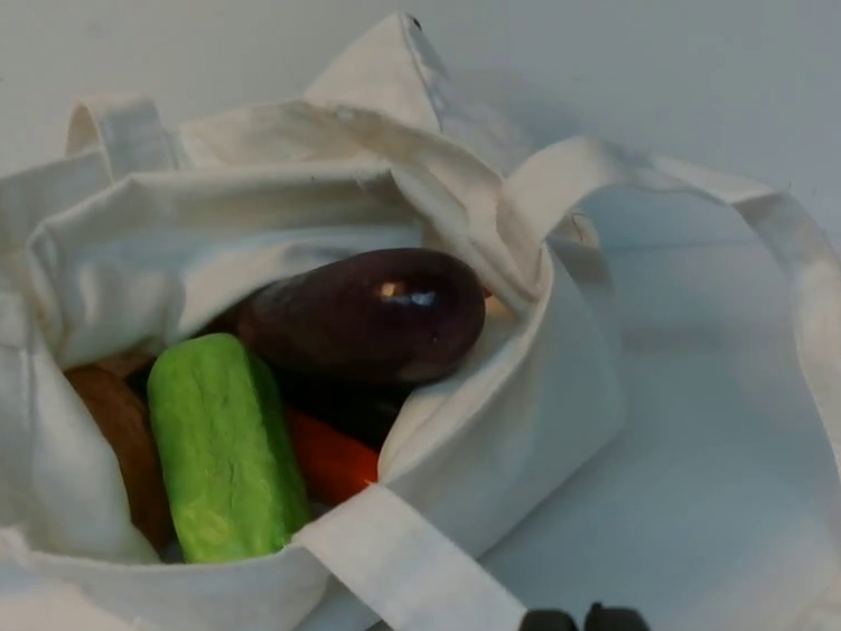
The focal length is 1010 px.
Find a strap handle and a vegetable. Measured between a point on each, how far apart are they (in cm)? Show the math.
Strap handle: pixel (117, 124), depth ≈ 37.9 cm
Vegetable: pixel (216, 410), depth ≈ 34.4 cm
Offset in the image plane ≈ 11.7 cm
Depth offset = 37.9 - 34.4 = 3.5 cm
Distance = √(offset in the image plane² + depth offset²) = √(11.7² + 3.5²) = 12.2 cm
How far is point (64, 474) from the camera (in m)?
0.316
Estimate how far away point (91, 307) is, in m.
0.371
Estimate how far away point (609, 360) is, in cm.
36.0
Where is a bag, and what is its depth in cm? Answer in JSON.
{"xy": [111, 244], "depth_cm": 38.1}
